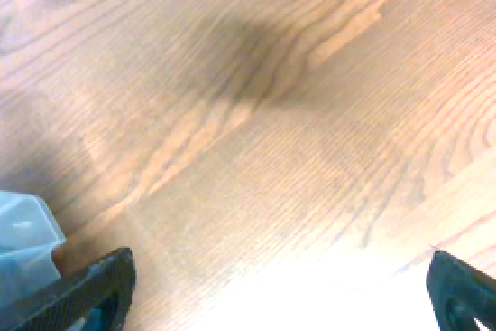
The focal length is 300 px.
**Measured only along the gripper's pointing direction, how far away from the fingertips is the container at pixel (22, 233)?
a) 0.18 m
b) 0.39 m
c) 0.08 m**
a) 0.18 m

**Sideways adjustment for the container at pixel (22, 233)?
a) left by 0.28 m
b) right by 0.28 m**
a) left by 0.28 m

